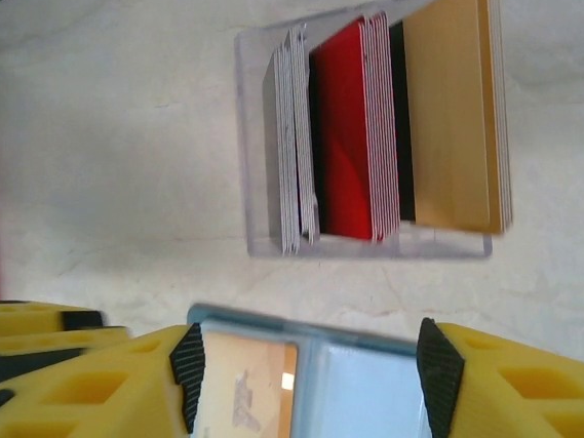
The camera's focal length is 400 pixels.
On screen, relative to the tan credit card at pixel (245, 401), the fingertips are higher.
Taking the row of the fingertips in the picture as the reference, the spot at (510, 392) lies below it.
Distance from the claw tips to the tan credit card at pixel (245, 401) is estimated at 0.16 m.
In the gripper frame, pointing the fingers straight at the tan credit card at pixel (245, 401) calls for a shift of 0.03 m to the left and 0.13 m down.
